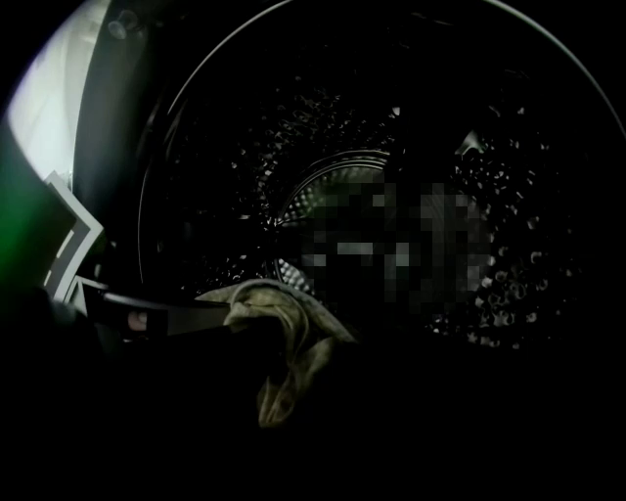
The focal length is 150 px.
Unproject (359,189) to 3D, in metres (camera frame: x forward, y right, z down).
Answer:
(0.368, 0.110, -0.156)

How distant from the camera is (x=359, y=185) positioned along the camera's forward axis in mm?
368

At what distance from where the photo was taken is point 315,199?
0.425m

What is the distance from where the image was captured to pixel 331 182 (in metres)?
0.402

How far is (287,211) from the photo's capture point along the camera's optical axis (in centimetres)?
46.7

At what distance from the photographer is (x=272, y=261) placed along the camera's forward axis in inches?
19.06

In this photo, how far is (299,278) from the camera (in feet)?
1.473

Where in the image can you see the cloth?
[309,364]

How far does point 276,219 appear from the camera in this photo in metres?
0.482

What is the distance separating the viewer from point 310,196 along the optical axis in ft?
1.416
